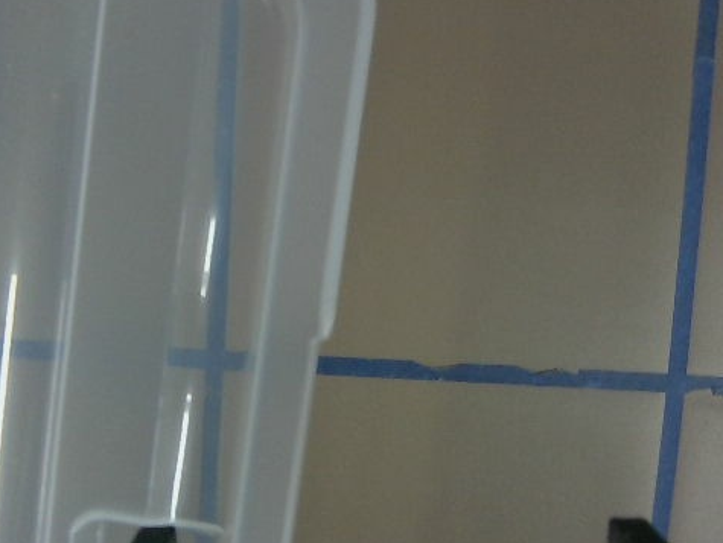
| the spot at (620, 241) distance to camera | 363 mm. |
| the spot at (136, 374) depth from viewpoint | 355 mm. |
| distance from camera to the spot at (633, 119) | 357 mm. |
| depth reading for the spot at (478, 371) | 365 mm. |
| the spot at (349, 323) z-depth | 359 mm. |
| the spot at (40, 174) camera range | 343 mm. |
